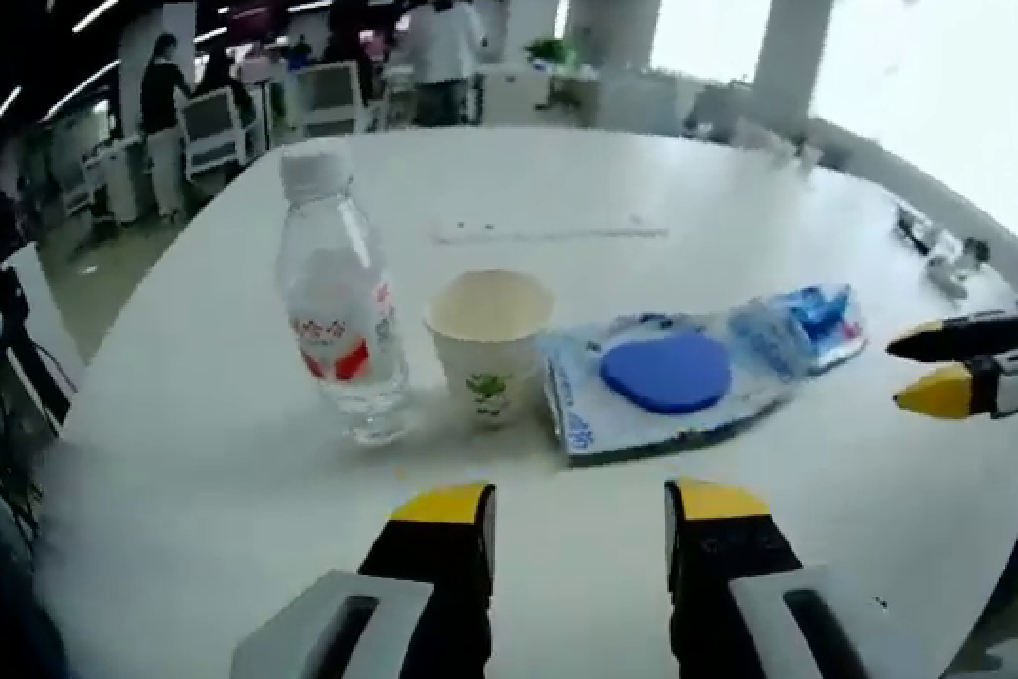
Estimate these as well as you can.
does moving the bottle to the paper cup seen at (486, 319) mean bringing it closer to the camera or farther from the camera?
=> farther
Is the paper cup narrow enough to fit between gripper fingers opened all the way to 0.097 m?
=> yes
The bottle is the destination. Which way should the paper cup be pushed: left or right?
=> left
